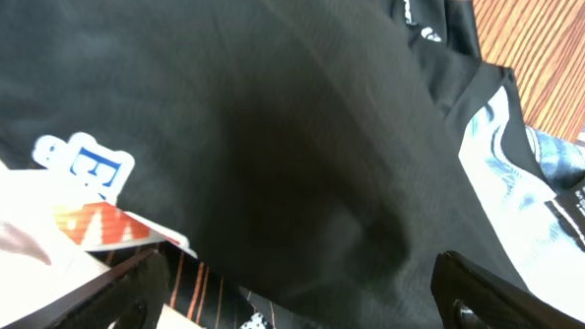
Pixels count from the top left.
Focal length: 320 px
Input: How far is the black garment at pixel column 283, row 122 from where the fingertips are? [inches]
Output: The black garment at pixel column 283, row 122 is located 1.8 inches from the end effector's fingertips.
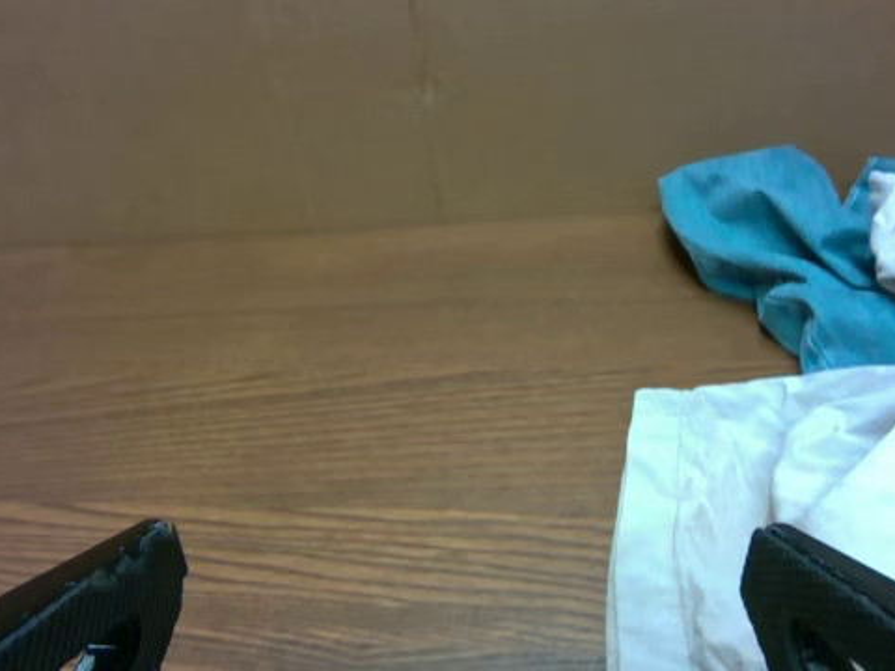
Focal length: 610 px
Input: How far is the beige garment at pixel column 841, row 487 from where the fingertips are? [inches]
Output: The beige garment at pixel column 841, row 487 is located 7.3 inches from the end effector's fingertips.
